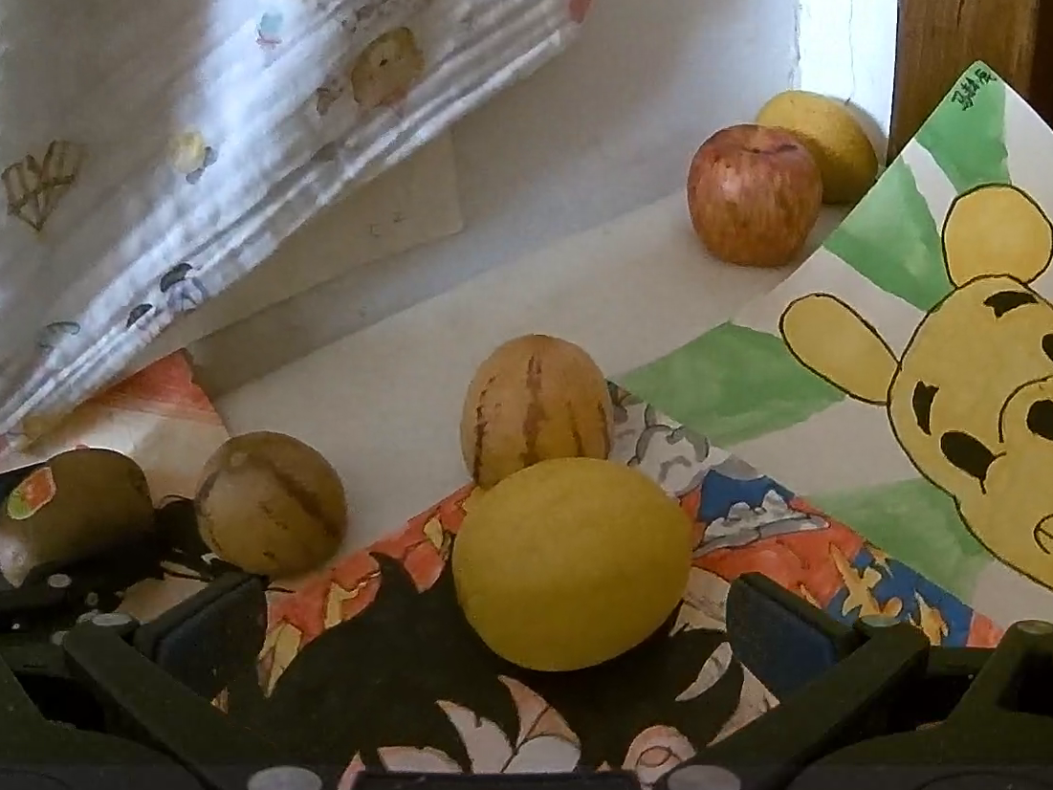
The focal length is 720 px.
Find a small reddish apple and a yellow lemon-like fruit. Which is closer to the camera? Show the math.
Small reddish apple: at (756, 186), depth ~ 28.8 cm
Yellow lemon-like fruit: at (570, 560), depth ~ 16.8 cm
Depths: 16.8 < 28.8
Answer: yellow lemon-like fruit
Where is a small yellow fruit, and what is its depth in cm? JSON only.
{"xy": [824, 124], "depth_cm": 31.1}
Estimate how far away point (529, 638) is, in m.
0.173
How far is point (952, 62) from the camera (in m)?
0.265
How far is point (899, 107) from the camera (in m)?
0.307
